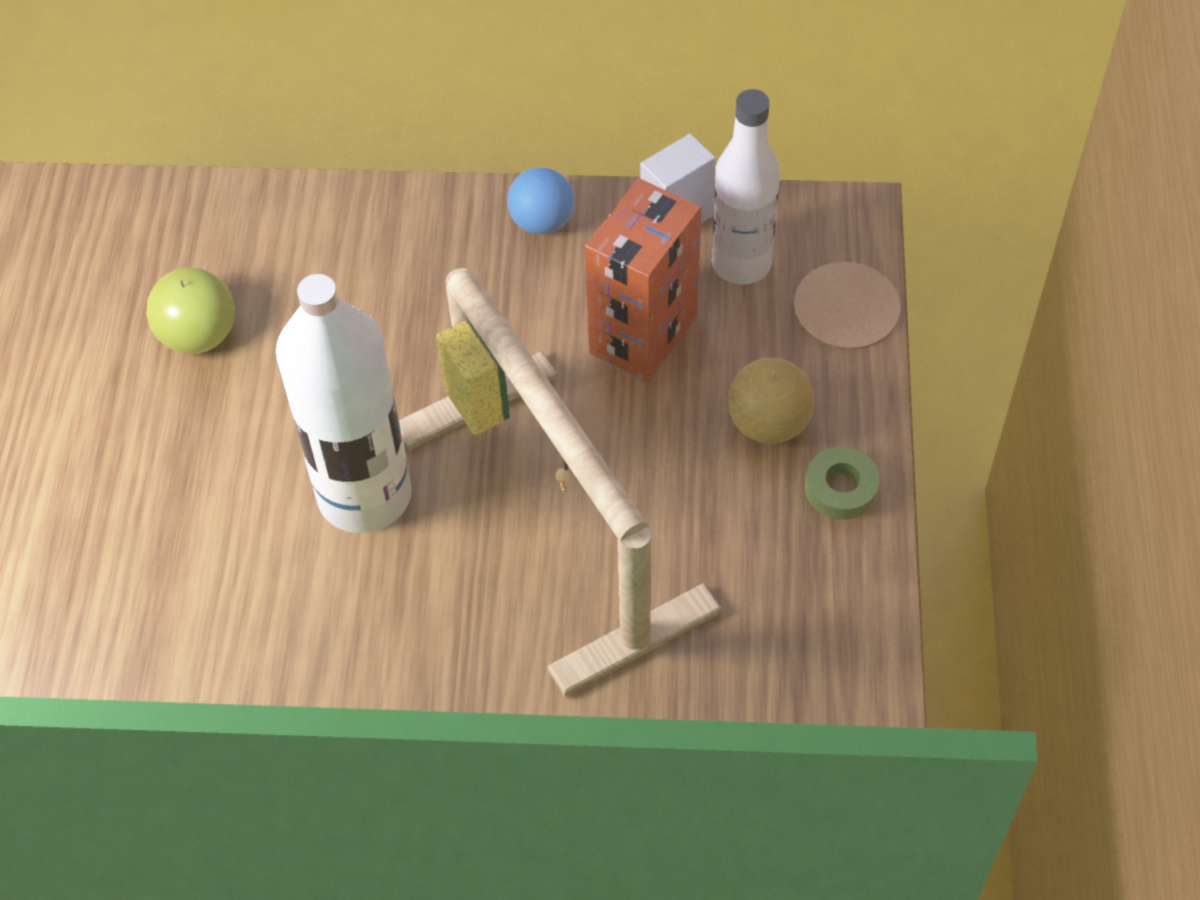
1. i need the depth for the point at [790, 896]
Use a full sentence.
Seen from the camera, the point at [790, 896] lies at a depth of 1.44m.
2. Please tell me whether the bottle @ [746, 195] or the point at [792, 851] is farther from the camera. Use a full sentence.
For the bottle @ [746, 195] versus the point at [792, 851], the deeper object is the bottle @ [746, 195].
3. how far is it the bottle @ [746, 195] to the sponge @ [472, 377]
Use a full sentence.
The estimated distance from the sponge @ [472, 377] to the bottle @ [746, 195] is 0.33m.
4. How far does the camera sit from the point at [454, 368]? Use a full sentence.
The depth at the point at [454, 368] is 1.70m.
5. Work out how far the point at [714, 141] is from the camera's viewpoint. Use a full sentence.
From the look of it, the point at [714, 141] is 2.83m from the camera.
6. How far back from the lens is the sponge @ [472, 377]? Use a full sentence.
The camera's distance to the sponge @ [472, 377] comes out to 1.68m.
